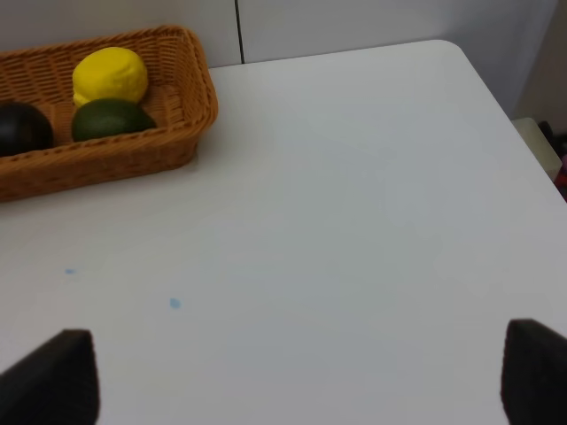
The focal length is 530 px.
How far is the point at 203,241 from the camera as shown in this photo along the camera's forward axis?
1.548 feet

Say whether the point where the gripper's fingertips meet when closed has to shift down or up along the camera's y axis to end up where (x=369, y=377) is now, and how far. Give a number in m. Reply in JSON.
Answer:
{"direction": "down", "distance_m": 0.084}

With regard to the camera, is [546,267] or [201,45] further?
[201,45]

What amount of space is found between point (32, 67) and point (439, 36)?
46.9 centimetres

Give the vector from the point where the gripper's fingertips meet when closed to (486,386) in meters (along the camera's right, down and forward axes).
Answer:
(0.136, 0.087, 0.252)

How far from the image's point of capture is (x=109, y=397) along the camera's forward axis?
0.384m

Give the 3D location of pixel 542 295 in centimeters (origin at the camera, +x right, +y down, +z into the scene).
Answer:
(20.0, 6.1, 41.5)

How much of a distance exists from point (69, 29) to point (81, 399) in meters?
0.562

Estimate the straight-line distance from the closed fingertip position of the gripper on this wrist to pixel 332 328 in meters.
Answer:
0.295

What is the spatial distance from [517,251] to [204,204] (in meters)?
0.276

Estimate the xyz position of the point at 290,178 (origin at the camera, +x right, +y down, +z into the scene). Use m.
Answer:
(0.008, -0.036, 0.516)

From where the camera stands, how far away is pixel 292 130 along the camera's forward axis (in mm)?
562

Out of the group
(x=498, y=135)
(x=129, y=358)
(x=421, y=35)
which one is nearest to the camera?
(x=129, y=358)

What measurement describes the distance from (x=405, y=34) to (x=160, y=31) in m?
0.288

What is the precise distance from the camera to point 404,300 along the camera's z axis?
0.420 meters

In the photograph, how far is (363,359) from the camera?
15.33 inches

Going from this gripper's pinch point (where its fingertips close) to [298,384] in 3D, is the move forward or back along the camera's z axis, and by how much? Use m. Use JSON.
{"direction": "forward", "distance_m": 0.261}

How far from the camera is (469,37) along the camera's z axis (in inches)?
26.09

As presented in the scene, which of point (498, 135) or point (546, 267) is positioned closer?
point (546, 267)

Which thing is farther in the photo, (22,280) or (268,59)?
(268,59)

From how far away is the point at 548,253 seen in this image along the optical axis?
44.0 cm

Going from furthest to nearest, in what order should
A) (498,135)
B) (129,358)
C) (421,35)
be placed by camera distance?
(421,35) → (498,135) → (129,358)

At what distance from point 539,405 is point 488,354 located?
30.6 centimetres

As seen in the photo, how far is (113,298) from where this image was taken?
43.9 cm

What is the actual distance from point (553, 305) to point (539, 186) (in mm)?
128

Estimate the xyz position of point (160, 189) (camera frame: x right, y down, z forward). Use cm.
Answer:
(-11.8, -2.6, 51.7)

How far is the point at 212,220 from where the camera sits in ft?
1.598
